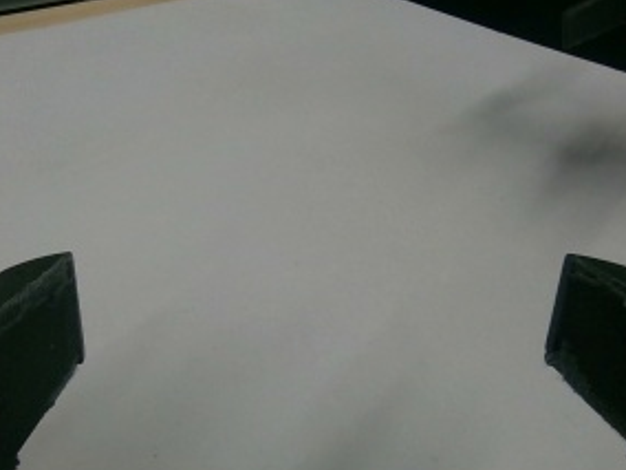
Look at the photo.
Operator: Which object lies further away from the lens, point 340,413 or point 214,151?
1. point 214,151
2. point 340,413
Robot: 1
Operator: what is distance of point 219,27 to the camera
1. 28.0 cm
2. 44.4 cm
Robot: 2
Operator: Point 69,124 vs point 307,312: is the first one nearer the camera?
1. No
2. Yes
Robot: 1
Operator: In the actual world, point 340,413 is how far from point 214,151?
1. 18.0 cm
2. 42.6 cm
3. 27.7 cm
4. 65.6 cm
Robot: 1
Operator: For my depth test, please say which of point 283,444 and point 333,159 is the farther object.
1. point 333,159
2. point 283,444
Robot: 1
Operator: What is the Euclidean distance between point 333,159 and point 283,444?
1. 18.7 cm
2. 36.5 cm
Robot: 1
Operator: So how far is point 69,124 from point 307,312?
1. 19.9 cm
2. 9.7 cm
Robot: 1
